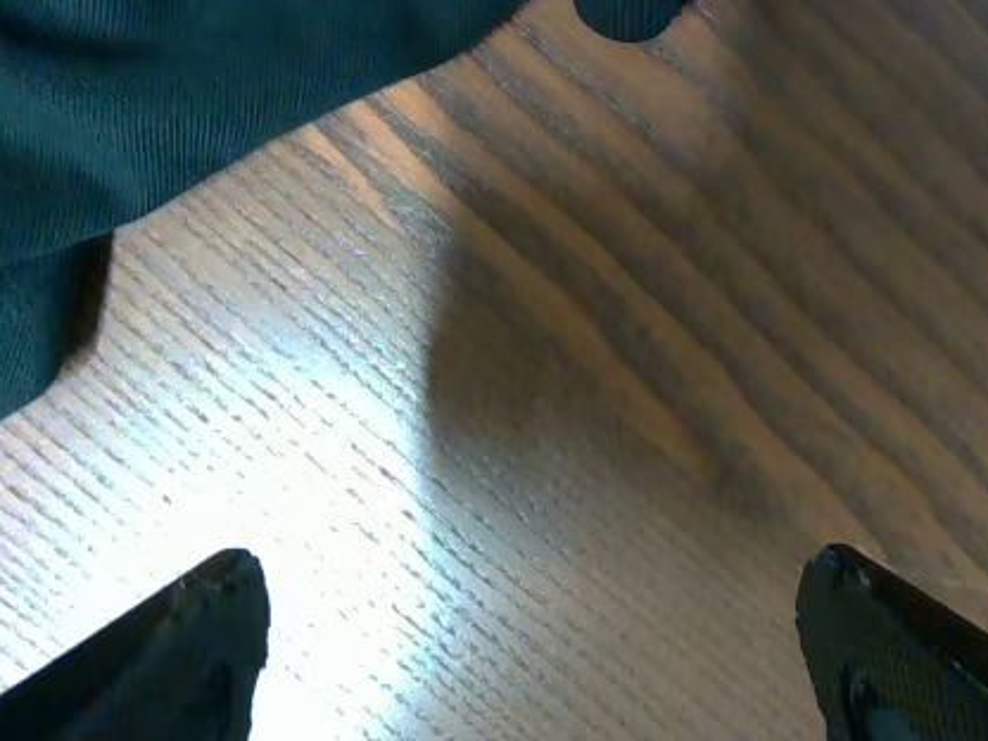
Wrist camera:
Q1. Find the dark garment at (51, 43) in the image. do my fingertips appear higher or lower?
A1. Lower.

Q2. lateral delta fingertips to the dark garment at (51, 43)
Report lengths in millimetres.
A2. 75 mm to the left.

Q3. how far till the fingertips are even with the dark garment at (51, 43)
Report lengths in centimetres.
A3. 5.5 cm.

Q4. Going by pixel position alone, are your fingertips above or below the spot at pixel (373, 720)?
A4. Above.

